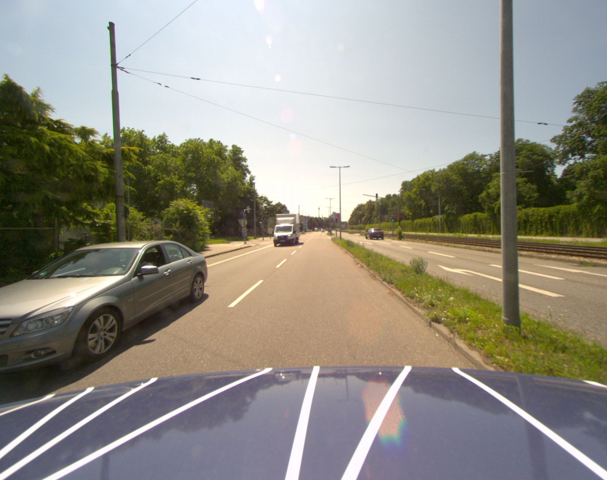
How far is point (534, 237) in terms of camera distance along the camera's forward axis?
25581 mm

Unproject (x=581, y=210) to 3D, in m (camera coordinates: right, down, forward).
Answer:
(23.84, -2.55, 21.87)

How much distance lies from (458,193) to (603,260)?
120 feet

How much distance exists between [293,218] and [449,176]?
3139 centimetres

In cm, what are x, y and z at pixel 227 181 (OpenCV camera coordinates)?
(-1421, -1109, 5177)

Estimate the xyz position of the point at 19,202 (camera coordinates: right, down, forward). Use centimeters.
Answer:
(-909, -122, 913)

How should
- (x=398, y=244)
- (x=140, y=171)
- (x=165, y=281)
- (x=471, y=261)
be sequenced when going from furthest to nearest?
1. (x=140, y=171)
2. (x=398, y=244)
3. (x=471, y=261)
4. (x=165, y=281)

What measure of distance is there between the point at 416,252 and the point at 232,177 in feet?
139

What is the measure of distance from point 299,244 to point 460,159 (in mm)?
38125

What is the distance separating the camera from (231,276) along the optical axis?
34.5ft

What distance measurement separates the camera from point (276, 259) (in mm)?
15715

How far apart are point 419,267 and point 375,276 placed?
1.31 metres

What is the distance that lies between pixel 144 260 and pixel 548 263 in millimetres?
14175

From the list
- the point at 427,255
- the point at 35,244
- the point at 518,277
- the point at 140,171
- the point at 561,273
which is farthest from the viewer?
the point at 140,171

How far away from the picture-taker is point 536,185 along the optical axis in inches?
1360

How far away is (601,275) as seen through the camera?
808 cm

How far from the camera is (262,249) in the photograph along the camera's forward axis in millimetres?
24027

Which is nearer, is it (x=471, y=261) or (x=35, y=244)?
(x=35, y=244)

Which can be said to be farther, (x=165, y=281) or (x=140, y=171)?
(x=140, y=171)

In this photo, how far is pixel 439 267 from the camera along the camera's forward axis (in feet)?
33.4

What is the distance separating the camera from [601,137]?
2245 cm

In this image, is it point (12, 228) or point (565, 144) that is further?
point (565, 144)

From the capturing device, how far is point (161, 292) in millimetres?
4882
